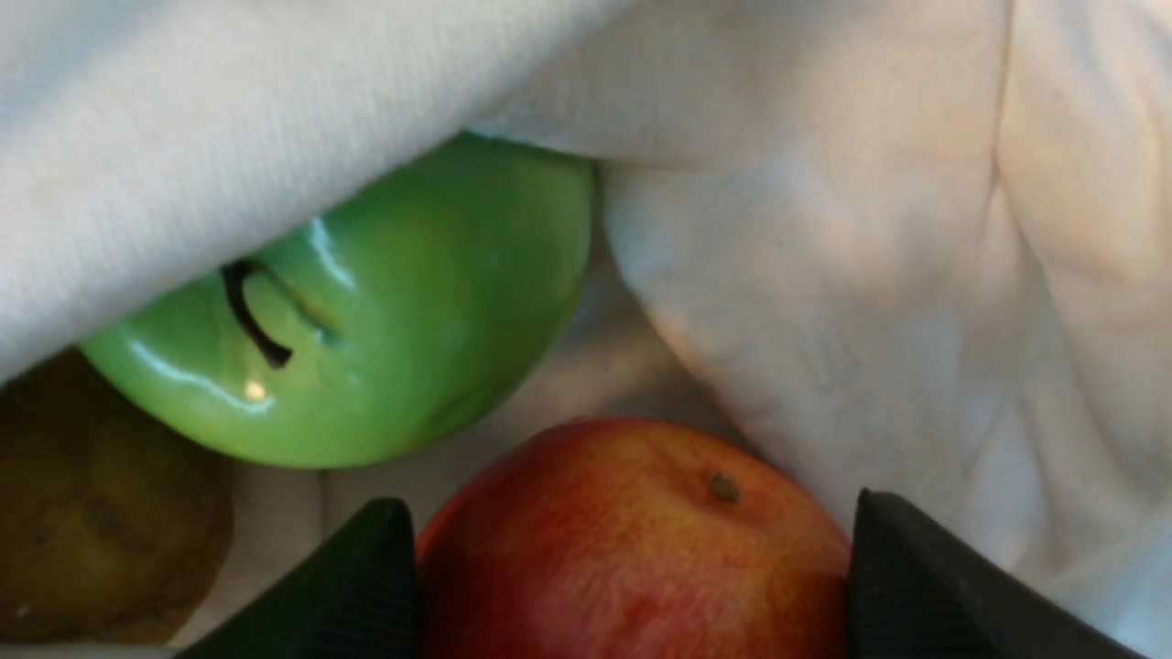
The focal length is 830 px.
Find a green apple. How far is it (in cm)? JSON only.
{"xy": [385, 320], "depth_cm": 9.6}
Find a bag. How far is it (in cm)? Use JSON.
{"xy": [870, 229], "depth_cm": 14.0}
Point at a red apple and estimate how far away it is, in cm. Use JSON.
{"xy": [632, 540], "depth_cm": 11.0}
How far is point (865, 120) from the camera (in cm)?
13.7
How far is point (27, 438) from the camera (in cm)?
10.8
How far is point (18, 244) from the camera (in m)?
0.069
